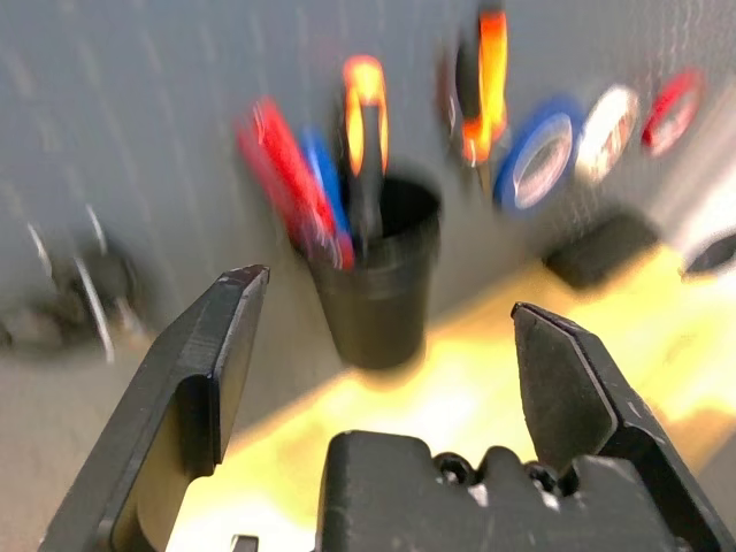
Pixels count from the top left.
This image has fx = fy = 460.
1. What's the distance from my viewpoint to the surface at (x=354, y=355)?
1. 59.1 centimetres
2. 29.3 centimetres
2
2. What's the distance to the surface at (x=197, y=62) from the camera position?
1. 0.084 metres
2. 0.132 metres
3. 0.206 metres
3
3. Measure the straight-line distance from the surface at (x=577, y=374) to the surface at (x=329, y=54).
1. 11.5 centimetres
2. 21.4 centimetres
2
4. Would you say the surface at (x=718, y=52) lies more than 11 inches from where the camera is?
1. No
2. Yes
2
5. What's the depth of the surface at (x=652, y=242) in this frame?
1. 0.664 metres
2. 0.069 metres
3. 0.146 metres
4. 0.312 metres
1
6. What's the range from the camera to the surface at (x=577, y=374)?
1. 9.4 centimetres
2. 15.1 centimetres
1
